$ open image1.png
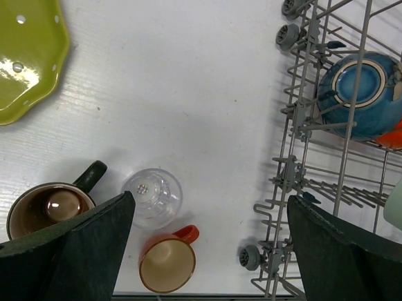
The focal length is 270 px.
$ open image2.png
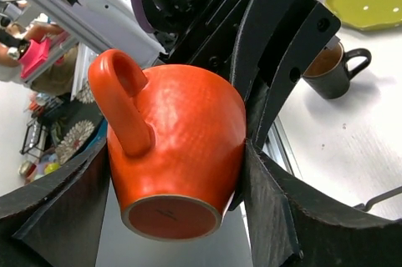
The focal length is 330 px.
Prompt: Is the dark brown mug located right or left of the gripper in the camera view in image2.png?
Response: right

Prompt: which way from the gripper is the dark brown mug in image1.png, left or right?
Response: left

